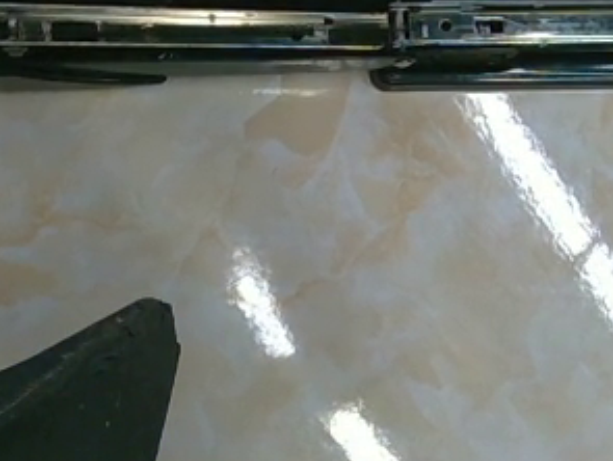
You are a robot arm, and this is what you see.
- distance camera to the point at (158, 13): 26.3 cm
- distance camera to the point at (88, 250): 27.9 cm
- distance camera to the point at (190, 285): 28.2 cm
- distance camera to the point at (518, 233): 29.9 cm
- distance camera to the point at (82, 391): 11.4 cm
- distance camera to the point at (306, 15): 27.0 cm
